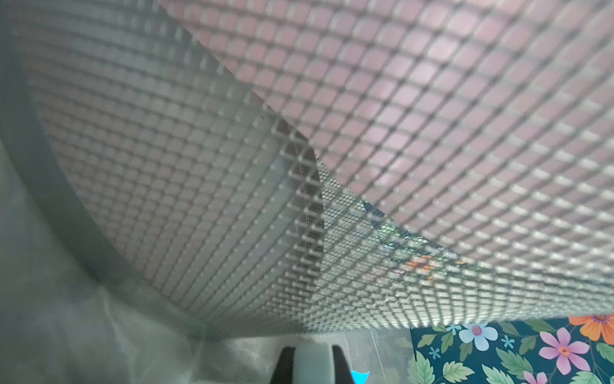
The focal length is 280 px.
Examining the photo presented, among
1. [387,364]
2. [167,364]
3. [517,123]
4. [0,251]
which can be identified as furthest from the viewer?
[387,364]

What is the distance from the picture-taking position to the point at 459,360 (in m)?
0.698

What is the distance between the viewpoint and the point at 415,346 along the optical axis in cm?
76.1

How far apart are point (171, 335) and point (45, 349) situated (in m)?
0.039

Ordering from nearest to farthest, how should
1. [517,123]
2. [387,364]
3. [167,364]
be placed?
1. [517,123]
2. [167,364]
3. [387,364]

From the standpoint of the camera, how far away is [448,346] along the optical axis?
728mm

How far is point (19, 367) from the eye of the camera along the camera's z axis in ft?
0.222

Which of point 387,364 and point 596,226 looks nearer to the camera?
point 596,226

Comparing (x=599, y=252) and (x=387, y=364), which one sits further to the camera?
(x=387, y=364)

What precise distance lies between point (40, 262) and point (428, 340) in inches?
34.47

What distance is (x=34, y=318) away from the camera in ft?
0.238

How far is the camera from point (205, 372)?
11.5 cm

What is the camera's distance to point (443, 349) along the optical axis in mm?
727

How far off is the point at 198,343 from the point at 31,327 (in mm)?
57

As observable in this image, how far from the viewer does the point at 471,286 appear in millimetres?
66

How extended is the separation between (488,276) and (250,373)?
124mm

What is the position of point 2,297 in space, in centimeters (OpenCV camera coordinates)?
(-7.3, 2.4, 6.9)

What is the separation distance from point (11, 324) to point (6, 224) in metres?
0.023

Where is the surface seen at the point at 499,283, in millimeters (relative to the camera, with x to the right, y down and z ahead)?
(45, 20, 64)

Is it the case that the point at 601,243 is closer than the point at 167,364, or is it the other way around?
the point at 601,243

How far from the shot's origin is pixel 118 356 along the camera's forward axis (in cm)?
8.8

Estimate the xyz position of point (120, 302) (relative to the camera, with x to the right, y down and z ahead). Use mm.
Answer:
(-61, 34, 93)
